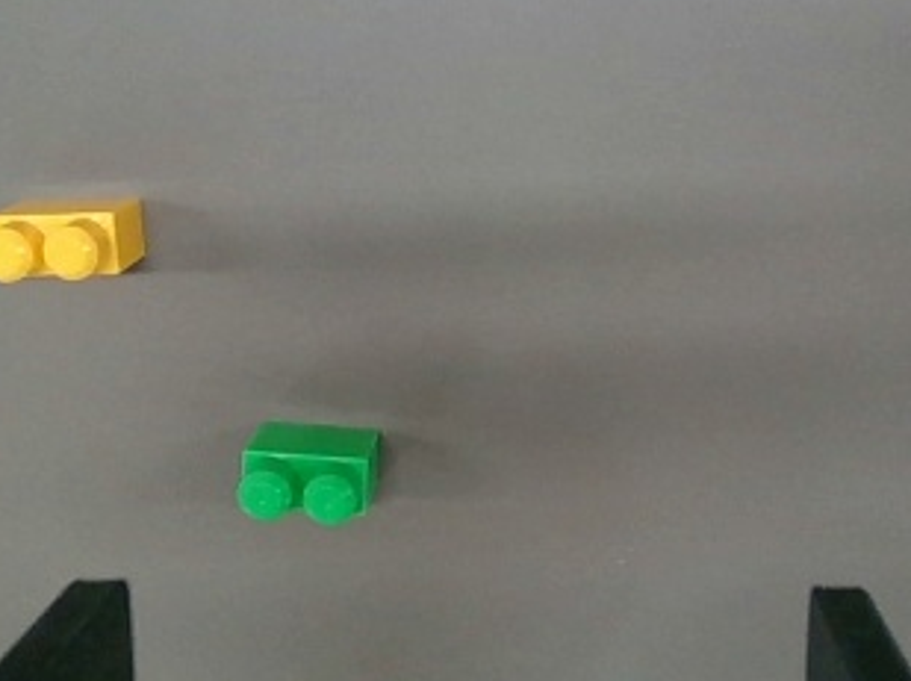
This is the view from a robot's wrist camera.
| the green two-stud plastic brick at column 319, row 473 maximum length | 65 mm |
